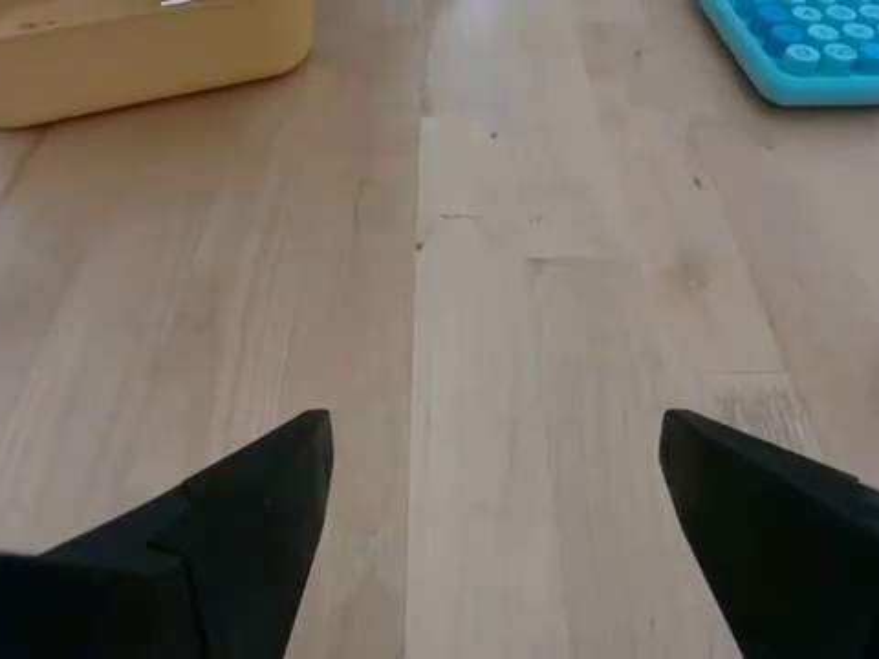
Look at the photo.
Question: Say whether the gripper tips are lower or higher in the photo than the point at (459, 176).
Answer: lower

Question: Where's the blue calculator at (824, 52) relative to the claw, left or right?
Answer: right

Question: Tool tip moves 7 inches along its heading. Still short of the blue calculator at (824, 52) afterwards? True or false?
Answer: true

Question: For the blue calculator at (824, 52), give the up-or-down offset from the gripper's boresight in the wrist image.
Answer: up by 3.3 inches

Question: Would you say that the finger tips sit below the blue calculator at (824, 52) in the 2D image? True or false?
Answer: true

